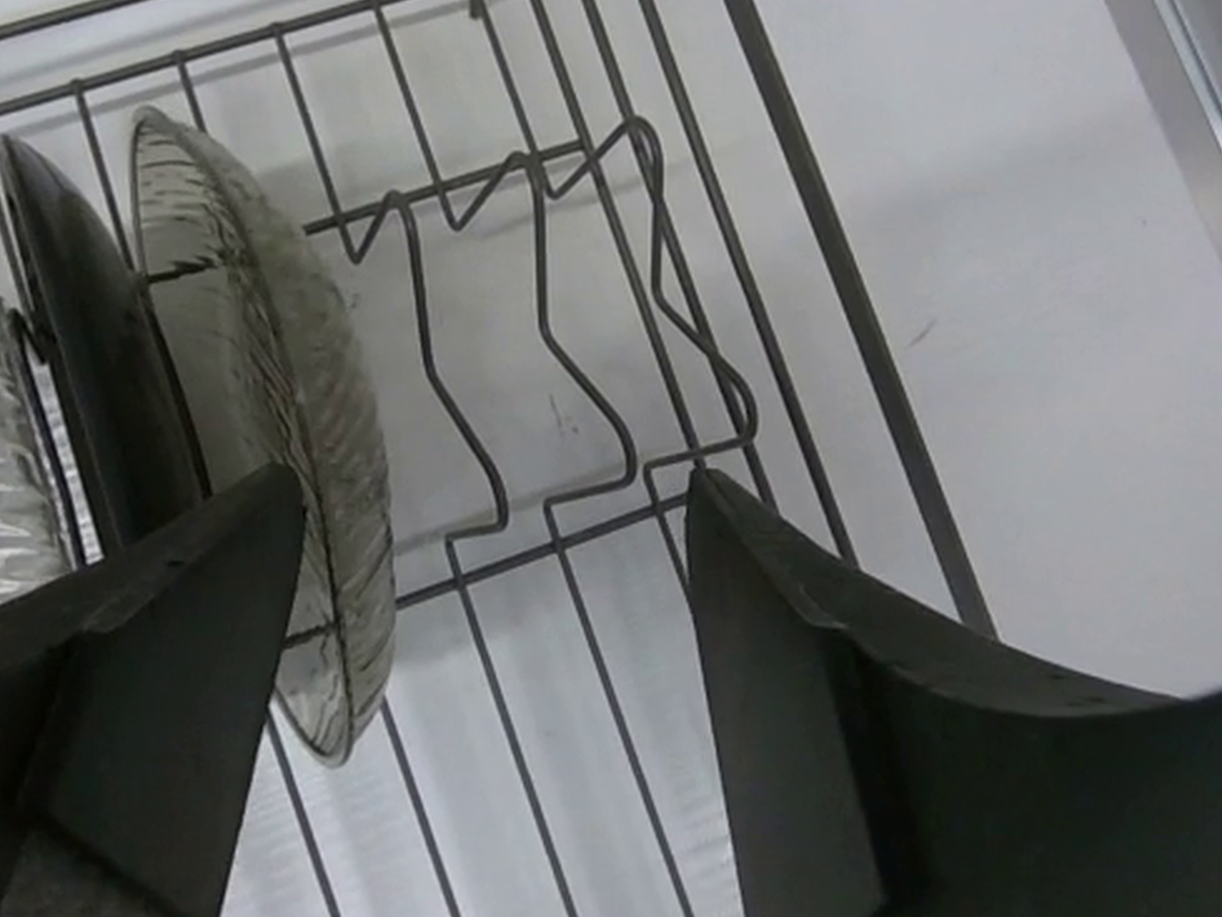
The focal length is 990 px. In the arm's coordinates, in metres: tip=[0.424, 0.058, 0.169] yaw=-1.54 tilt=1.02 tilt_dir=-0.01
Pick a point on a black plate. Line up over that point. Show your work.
Black plate: at (91, 321)
Where the gripper would land: (485, 501)
Offset right in the picture: about -0.068 m
Offset up in the picture: about 0.029 m
Picture right, in the arm's axes = (cos(yaw), sin(yaw)) = (cos(-1.54), sin(-1.54)) = (0.031, -1.000)
Picture up, in the arm's axes = (-sin(yaw), cos(yaw)) = (1.000, 0.031)
Move = offset right * picture right + offset up * picture up = -0.068 * (0.031, -1.000) + 0.029 * (1.000, 0.031) = (0.027, 0.069) m
Target = tip + move = (0.424, 0.058) + (0.027, 0.069) = (0.451, 0.127) m
Distance to move = sqrt(0.027^2 + 0.069^2) = 0.074 m
Lined up before moving (within 0.02 m)? 0.074 >= 0.02, so no
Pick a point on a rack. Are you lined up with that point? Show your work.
Rack: at (592, 166)
Where the gripper would land: (485, 501)
Offset right in the picture: about 0.032 m
Offset up in the picture: about 0.105 m
Picture right, in the arm's axes = (cos(yaw), sin(yaw)) = (cos(-1.54), sin(-1.54)) = (0.031, -1.000)
Picture up, in the arm's axes = (-sin(yaw), cos(yaw)) = (1.000, 0.031)
Move = offset right * picture right + offset up * picture up = 0.032 * (0.031, -1.000) + 0.105 * (1.000, 0.031) = (0.106, -0.029) m
Target = tip + move = (0.424, 0.058) + (0.106, -0.029) = (0.530, 0.029) m
Distance to move = sqrt(0.106^2 + (-0.029)^2) = 0.110 m
Lined up (within 0.02 m)? 0.110 >= 0.02, so no
